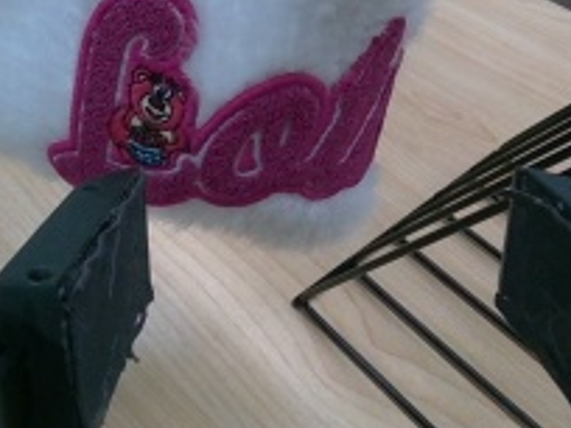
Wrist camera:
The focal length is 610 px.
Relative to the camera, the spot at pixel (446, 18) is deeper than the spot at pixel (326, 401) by 205 millimeters.
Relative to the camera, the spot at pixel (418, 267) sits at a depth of 296 millimeters.
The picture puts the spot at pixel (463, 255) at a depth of 303 millimeters.
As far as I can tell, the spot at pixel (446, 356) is 264 millimeters from the camera.
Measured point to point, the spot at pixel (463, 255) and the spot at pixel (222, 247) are 118 millimeters apart.
